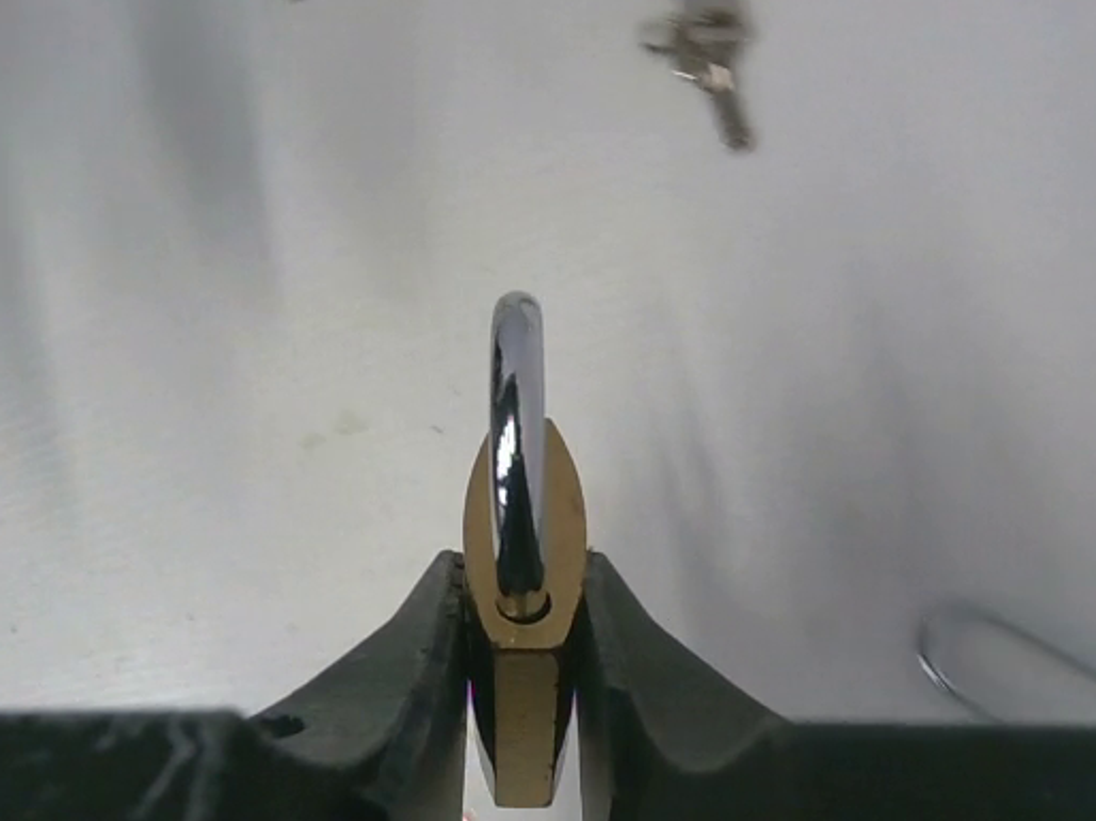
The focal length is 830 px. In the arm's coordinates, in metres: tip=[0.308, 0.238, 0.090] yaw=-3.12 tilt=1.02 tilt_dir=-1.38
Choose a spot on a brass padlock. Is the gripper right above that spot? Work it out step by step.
Brass padlock: at (523, 500)
Spot straight below the gripper: (603, 570)
Error right in the image ≈ 0.013 m, after correcting for the viewing angle (in raw pixels, the point is left of the landing spot)
Error up in the image ≈ 0.009 m
Image right, in the arm's axes = (cos(yaw), sin(yaw)) = (cos(-3.12), sin(-3.12)) = (-1.000, -0.022)
Image up, in the arm's axes = (-sin(yaw), cos(yaw)) = (0.022, -1.000)
Move = error right · image right + error up · image up = 0.013 · (-1.000, -0.022) + 0.009 · (0.022, -1.000) = (-0.013, -0.009) m
Goal = tip + move = (0.308, 0.238) + (-0.013, -0.009) = (0.295, 0.229) m
Length of the move = √((-0.013)² + (-0.009)²) = 0.016 m
Lined up (within 0.02 m)? 0.016 < 0.02, so yes
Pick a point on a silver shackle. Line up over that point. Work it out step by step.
Silver shackle: at (519, 337)
Spot straight below the gripper: (603, 570)
Error right in the image ≈ 0.014 m, after correcting for the viewing angle (in raw pixels, the point is left of the landing spot)
Error up in the image ≈ 0.028 m
Image right, in the arm's axes = (cos(yaw), sin(yaw)) = (cos(-3.12), sin(-3.12)) = (-1.000, -0.022)
Image up, in the arm's axes = (-sin(yaw), cos(yaw)) = (0.022, -1.000)
Move = error right · image right + error up · image up = 0.014 · (-1.000, -0.022) + 0.028 · (0.022, -1.000) = (-0.013, -0.028) m
Goal = tip + move = (0.308, 0.238) + (-0.013, -0.028) = (0.295, 0.210) m
Length of the move = √((-0.013)² + (-0.028)²) = 0.031 m
Already lined up (within 0.02 m)? 0.031 ≥ 0.02, so no
